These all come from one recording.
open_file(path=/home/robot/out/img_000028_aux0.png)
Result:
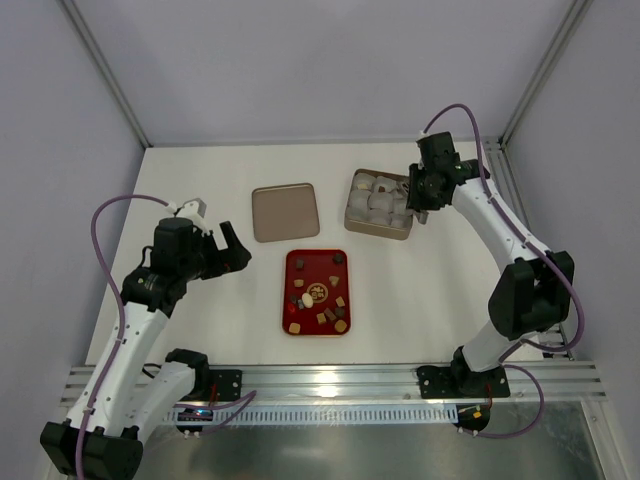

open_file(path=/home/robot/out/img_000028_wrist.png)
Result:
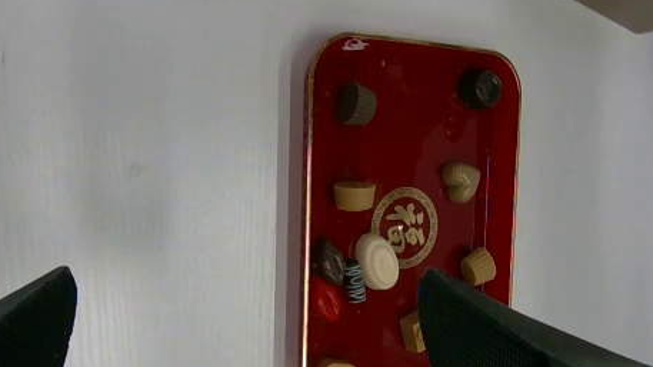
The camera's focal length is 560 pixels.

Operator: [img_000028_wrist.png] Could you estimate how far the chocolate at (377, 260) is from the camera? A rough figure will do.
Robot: 14 inches
